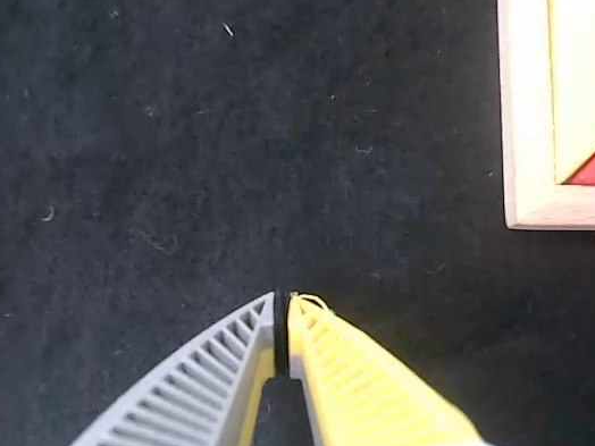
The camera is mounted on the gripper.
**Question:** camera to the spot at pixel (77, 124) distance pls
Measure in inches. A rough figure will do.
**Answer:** That's 6 in.

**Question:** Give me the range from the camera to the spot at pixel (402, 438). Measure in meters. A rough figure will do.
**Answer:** Around 0.08 m.

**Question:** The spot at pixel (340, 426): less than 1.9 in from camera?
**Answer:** No

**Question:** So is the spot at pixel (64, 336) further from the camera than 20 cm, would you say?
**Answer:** No

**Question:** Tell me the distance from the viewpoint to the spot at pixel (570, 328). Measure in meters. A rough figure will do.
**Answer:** Approximately 0.13 m.

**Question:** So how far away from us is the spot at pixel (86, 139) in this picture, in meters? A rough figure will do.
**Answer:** Around 0.15 m.

